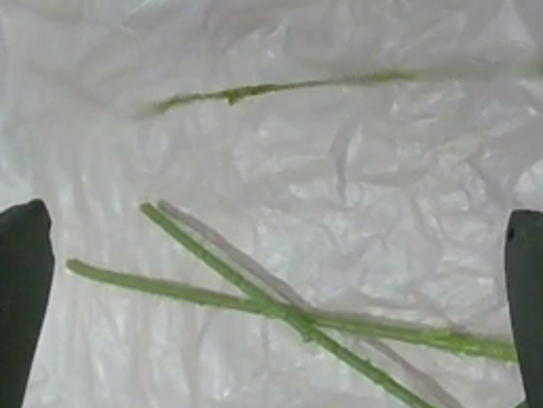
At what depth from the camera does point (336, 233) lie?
1.202 feet

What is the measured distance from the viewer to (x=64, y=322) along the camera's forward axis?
1.549ft

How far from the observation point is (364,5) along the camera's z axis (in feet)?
1.126

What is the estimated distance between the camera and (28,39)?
47.3 centimetres

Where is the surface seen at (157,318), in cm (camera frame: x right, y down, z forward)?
(-5.2, 5.2, 43.3)

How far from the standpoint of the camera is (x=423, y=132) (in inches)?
13.26

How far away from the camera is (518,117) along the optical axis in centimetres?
31.4

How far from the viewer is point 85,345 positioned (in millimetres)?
463

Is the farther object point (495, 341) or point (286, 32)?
point (286, 32)

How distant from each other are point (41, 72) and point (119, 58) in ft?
0.191

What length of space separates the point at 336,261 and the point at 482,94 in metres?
0.091

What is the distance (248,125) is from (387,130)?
6.9cm

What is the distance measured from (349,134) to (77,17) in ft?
0.550

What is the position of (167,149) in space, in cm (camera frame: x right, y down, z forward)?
(-4.7, -2.6, 41.9)

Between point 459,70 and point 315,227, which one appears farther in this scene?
point 315,227

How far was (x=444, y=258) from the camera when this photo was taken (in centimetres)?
33.7

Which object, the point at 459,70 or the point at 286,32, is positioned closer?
the point at 459,70

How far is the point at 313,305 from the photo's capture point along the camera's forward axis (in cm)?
37.6

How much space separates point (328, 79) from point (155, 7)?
10.2 cm

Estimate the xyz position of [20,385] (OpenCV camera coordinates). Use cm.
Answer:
(-3.7, 2.6, 14.0)

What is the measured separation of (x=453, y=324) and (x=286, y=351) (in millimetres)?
80
